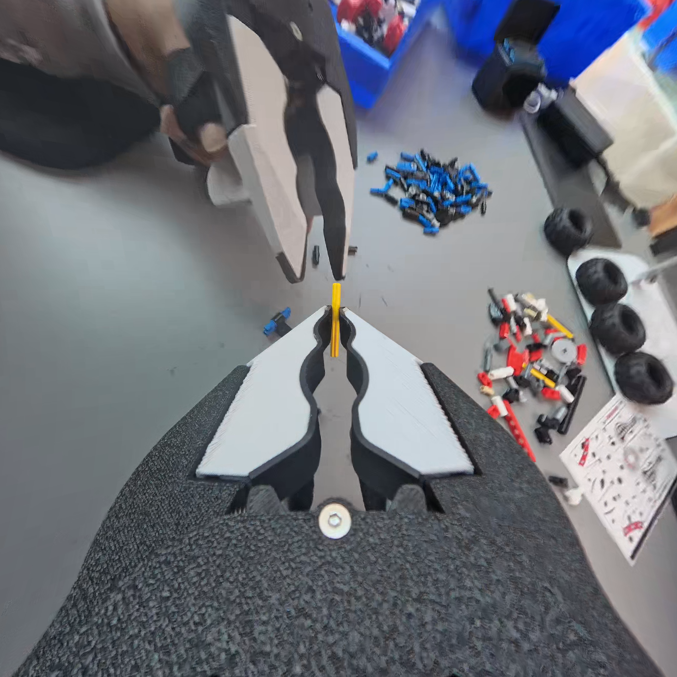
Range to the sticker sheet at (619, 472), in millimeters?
275 millimeters

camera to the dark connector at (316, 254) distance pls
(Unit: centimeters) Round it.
24 centimeters

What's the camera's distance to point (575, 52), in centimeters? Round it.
46 centimeters

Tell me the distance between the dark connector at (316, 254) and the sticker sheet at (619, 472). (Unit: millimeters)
355 millimeters

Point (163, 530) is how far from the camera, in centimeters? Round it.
5 centimeters

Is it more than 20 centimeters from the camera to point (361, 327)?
no

